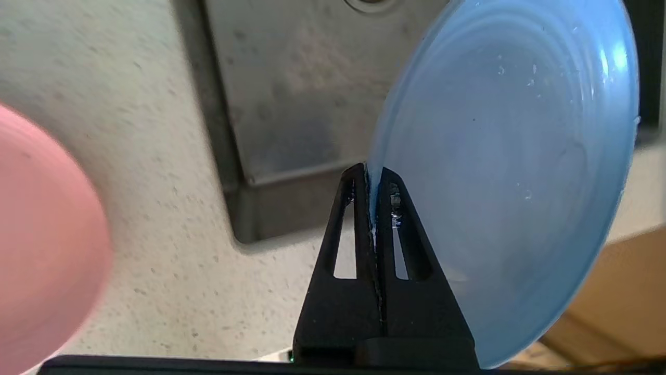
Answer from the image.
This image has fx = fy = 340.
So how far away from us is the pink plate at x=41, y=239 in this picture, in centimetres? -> Roughly 23.9cm
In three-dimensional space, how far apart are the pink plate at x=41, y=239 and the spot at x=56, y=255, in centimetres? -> Roughly 1.6cm
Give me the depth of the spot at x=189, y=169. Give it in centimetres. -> Roughly 27.0cm
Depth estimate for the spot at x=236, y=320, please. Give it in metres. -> Roughly 0.304m
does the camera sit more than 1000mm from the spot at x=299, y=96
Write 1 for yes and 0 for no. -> 0
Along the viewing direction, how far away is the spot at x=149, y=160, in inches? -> Roughly 10.2in
